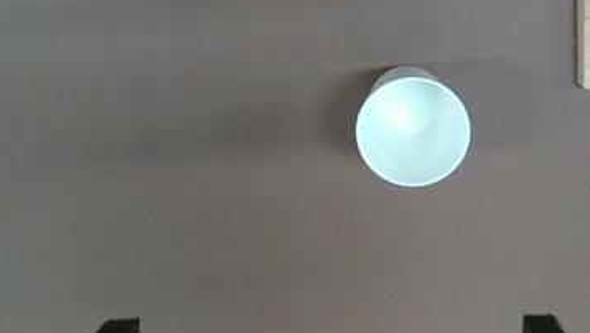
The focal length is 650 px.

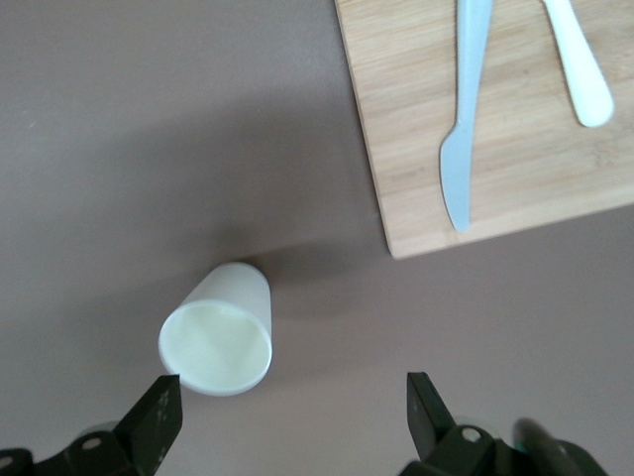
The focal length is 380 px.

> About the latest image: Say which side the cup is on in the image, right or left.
left
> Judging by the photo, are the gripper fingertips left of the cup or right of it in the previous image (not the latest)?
left
